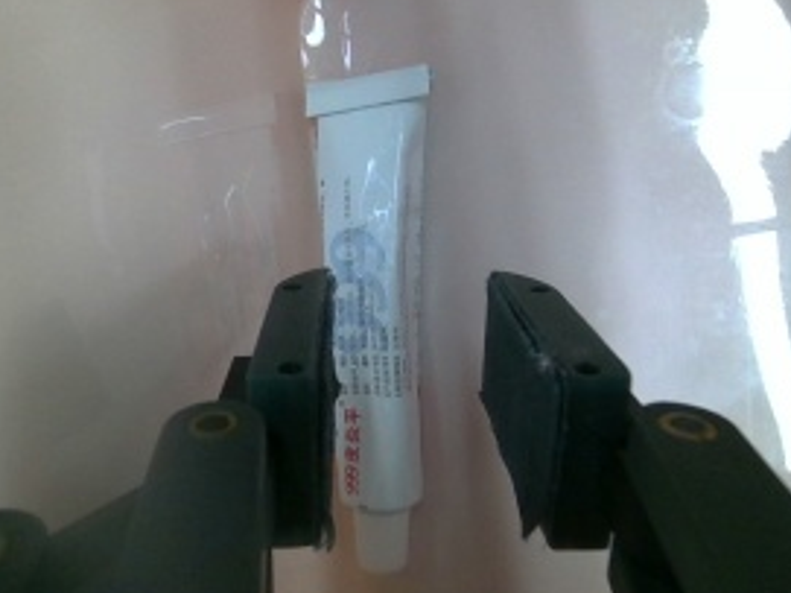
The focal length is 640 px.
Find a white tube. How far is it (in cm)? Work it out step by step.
Location: (366, 109)
Edges: (367, 77), (367, 568)
Apparent size = 568 - 77 = 491 px
Real size ~ 12.7 cm
Distance from the camera = focal length * real size / apparent size = 640 * 12.7 / 491 = 16.6 cm
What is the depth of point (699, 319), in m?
0.15
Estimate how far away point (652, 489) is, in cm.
6.2
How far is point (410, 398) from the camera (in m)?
0.16
